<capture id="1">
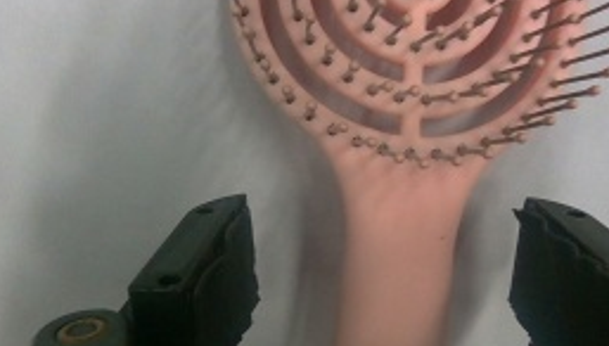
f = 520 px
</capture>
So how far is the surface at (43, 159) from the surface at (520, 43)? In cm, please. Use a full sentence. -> Measured in 3D, the distance from the surface at (43, 159) to the surface at (520, 43) is 10.4 cm.
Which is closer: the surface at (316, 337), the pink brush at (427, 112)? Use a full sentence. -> Checking the surface at (316, 337) against the pink brush at (427, 112), the one with less depth is the pink brush at (427, 112).
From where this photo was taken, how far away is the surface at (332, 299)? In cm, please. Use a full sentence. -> The picture puts the surface at (332, 299) at a depth of 12.0 cm.
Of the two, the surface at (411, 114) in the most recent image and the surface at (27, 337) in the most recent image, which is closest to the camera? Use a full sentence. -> In the comparison between the surface at (411, 114) in the most recent image and the surface at (27, 337) in the most recent image, the closer to the camera is the surface at (411, 114) in the most recent image.
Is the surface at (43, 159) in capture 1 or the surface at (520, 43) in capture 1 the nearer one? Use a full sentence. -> Between the surface at (520, 43) in capture 1 and the surface at (43, 159) in capture 1, the nearer to the camera turns out to be the surface at (520, 43) in capture 1.
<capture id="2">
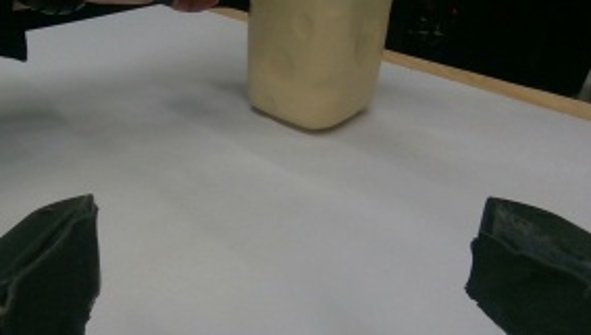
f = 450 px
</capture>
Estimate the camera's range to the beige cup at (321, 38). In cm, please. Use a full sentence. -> The scene depth at the beige cup at (321, 38) is 30.6 cm.
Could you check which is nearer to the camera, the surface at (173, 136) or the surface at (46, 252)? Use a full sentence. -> The surface at (173, 136) and the surface at (46, 252) differ in depth, and the closer of them is the surface at (46, 252).
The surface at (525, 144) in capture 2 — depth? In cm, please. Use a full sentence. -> Relative to the camera, the surface at (525, 144) in capture 2 sits at a depth of 35.5 cm.
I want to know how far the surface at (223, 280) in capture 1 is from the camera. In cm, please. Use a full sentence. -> The camera's distance to the surface at (223, 280) in capture 1 comes out to 7.8 cm.
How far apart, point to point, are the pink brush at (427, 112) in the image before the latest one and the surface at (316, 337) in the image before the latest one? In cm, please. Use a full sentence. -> Measured in 3D, the distance from the pink brush at (427, 112) in the image before the latest one to the surface at (316, 337) in the image before the latest one is 5.9 cm.
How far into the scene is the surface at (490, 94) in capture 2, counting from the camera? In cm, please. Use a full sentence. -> The surface at (490, 94) in capture 2 is at a depth of 43.4 cm.
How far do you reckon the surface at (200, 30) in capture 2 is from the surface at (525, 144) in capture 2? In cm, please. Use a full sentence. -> The surface at (525, 144) in capture 2 lies at a distance from the surface at (200, 30) in capture 2 of about 39.1 cm.
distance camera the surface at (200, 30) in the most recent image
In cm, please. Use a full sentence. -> In camera coordinates, the surface at (200, 30) in the most recent image has a depth of 57.0 cm.
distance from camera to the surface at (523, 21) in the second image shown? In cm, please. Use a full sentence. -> The depth of the surface at (523, 21) in the second image shown is 167.3 cm.
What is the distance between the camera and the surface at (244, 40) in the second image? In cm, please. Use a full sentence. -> The surface at (244, 40) in the second image appears at a camera distance of 53.9 cm.
